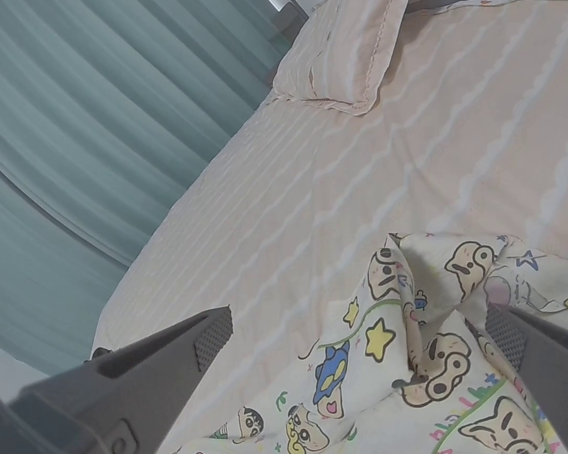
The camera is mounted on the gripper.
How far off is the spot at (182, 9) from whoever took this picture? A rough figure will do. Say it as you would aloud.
one hundred eighteen centimetres
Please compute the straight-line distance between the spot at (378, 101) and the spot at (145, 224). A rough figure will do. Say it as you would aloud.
one hundred sixty-two centimetres
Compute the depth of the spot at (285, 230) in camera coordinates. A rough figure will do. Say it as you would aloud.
forty-three centimetres
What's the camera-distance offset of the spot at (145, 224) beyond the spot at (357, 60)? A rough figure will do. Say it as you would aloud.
one hundred twenty-two centimetres
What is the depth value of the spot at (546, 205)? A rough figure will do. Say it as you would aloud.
fifteen centimetres
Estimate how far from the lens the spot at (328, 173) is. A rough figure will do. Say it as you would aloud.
forty-one centimetres
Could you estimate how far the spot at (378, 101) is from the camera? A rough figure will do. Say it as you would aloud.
forty-two centimetres
